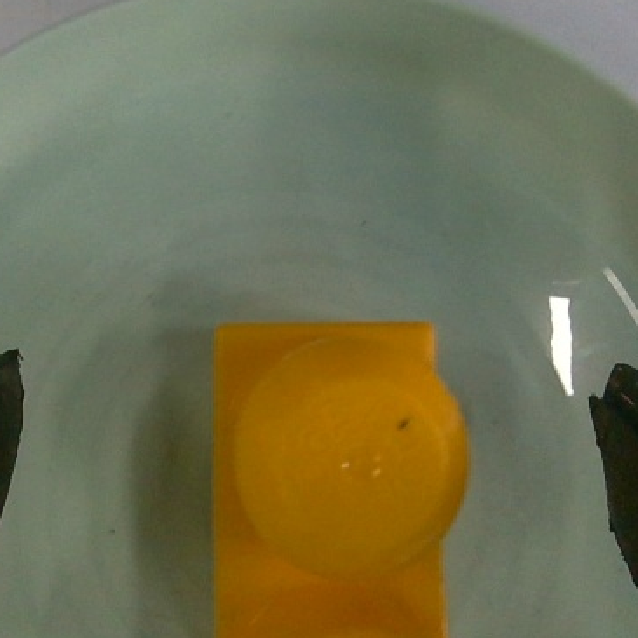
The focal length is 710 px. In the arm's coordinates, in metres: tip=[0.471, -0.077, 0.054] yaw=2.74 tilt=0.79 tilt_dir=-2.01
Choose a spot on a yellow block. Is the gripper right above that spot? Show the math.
Yellow block: at (340, 473)
Where the gripper would land: (303, 404)
Error right in the picture ≈ 0.001 m
Error up in the picture ≈ -0.008 m
Picture right, in the arm's axes = (cos(yaw), sin(yaw)) = (cos(2.74), sin(2.74)) = (-0.920, 0.391)
Picture up, in the arm's axes = (-sin(yaw), cos(yaw)) = (-0.391, -0.920)
Move = error right × picture right + error up × picture up = 0.001 × (-0.920, 0.391) + (-0.008) × (-0.391, -0.920) = (0.002, 0.008) m
Goal = tip + move = (0.471, -0.077) + (0.002, 0.008) = (0.473, -0.069) m
Length of the move = √(0.002² + 0.008²) = 0.008 m
Lined up (within 0.02 m)? 0.008 < 0.02, so yes
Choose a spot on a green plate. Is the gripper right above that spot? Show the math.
Green plate: at (194, 107)
Where the gripper would land: (303, 404)
Error right in the picture ≈ -0.016 m
Error up in the picture ≈ 0.056 m
Picture right, in the arm's axes = (cos(yaw), sin(yaw)) = (cos(2.74), sin(2.74)) = (-0.920, 0.391)
Picture up, in the arm's axes = (-sin(yaw), cos(yaw)) = (-0.391, -0.920)
Move = error right × picture right + error up × picture up = -0.016 × (-0.920, 0.391) + 0.056 × (-0.391, -0.920) = (-0.007, -0.058) m
Goal = tip + move = (0.471, -0.077) + (-0.007, -0.058) = (0.464, -0.135) m
Length of the move = √((-0.007)² + (-0.058)²) = 0.058 m
Lined up (within 0.02 m)? 0.058 ≥ 0.02, so no
